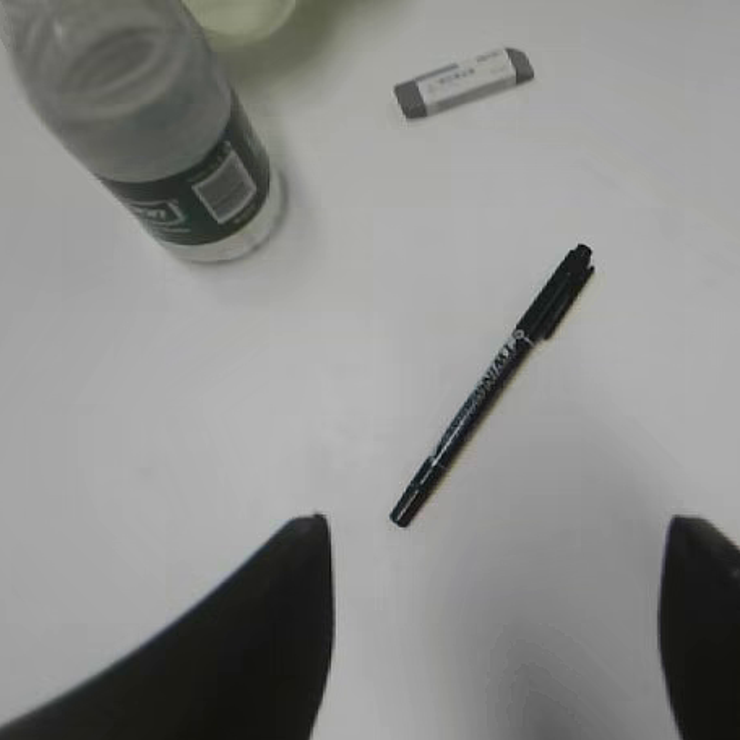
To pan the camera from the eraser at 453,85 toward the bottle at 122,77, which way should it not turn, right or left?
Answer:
right
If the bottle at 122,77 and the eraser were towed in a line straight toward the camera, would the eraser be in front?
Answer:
no
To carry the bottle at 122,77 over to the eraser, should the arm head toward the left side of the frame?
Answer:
no
